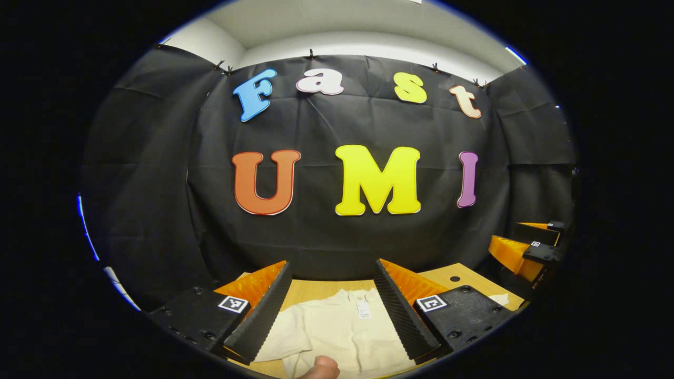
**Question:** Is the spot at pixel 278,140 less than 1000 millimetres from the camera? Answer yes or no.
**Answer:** yes

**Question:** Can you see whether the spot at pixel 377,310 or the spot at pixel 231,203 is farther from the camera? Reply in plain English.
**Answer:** In this photo, of the spot at pixel 377,310 and the spot at pixel 231,203, the more distant one is the spot at pixel 231,203.

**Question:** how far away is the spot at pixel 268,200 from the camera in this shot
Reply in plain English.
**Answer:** The z-distance from the camera to the spot at pixel 268,200 is 604 millimetres.

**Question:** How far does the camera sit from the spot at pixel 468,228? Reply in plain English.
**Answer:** The estimated depth of the spot at pixel 468,228 from the camera is 595 millimetres.

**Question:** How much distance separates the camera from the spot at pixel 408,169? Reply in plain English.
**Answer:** The spot at pixel 408,169 sits 593 millimetres from the camera.

